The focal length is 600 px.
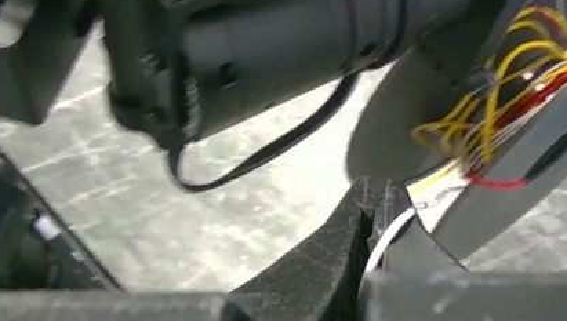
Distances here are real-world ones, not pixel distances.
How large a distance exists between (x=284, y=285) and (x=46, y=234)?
505mm

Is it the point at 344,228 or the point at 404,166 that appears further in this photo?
the point at 404,166

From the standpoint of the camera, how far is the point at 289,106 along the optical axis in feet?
1.897

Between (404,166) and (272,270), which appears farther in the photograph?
(404,166)

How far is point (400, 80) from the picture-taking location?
0.848ft

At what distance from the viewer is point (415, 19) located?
0.567ft

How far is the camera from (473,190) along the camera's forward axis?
26.3 centimetres

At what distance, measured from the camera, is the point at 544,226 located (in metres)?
0.485

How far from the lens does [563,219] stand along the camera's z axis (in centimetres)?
48.5

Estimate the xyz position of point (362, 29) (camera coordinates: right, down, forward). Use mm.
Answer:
(22, -36, 163)

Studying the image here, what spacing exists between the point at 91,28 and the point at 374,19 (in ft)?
0.253

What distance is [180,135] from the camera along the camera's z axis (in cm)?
16.7

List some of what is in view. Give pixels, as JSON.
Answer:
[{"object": "white cable", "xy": [388, 236]}]

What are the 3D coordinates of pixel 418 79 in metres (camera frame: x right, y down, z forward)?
(0.058, -0.035, 0.251)

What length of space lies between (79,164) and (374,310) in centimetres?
57.7

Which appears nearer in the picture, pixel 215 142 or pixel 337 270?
pixel 337 270

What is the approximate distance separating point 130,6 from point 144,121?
3.9 cm

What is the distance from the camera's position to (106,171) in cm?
57.4
